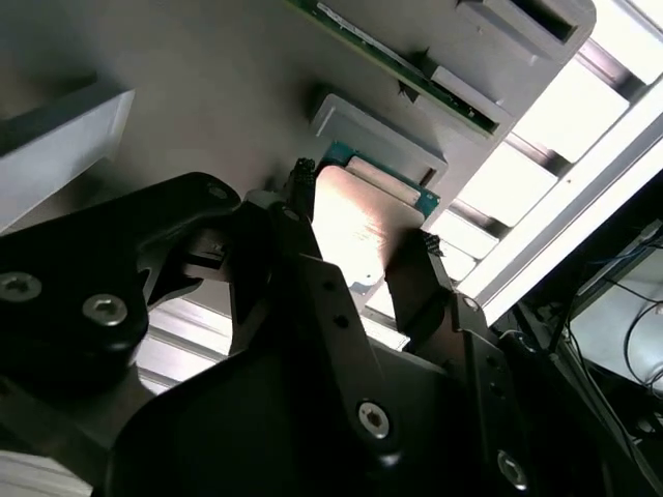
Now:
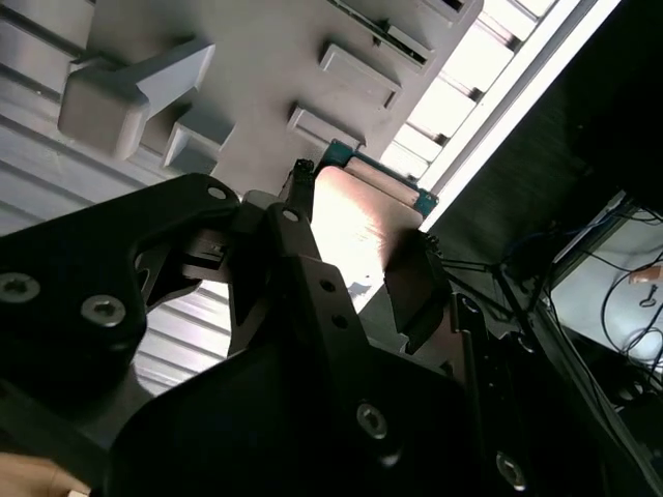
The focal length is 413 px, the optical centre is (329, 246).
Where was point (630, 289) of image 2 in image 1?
[657, 319]
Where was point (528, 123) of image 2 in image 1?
hidden
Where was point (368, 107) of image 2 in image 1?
hidden
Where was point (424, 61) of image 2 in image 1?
[492, 127]
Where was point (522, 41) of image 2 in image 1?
[646, 86]
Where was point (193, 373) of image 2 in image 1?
hidden
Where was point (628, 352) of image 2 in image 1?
[652, 385]
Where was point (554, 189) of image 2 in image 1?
hidden
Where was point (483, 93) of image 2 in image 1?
[570, 164]
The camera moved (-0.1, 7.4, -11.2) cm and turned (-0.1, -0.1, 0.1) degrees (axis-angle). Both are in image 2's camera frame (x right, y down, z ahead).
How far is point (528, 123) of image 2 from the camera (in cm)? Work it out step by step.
Same point in image 1: hidden, so can't triangulate
Estimated depth ≈ 114.8 cm
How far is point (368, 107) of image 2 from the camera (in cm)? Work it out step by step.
Same point in image 1: hidden, so can't triangulate
Estimated depth ≈ 29.5 cm
